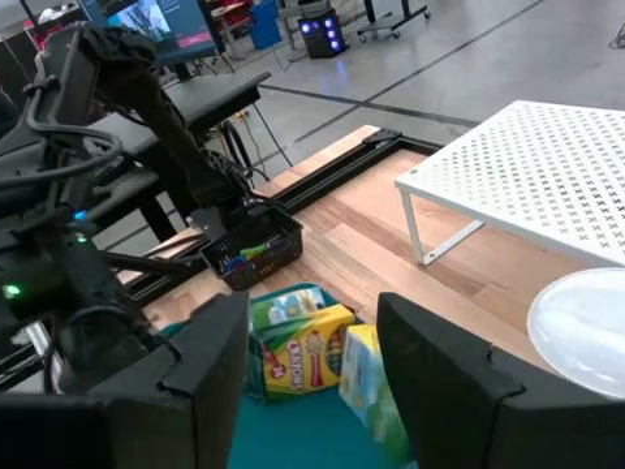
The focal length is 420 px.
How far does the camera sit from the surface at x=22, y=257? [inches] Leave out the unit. 10
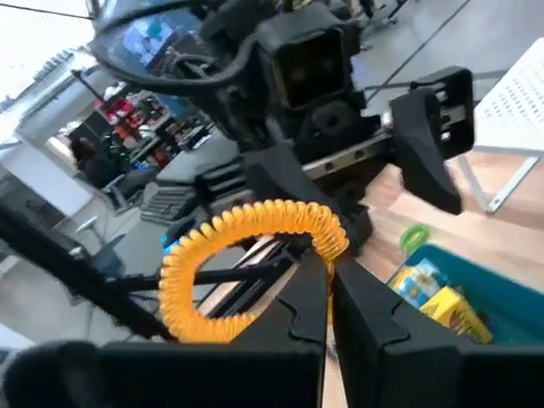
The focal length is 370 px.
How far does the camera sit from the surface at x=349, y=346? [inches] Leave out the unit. 3
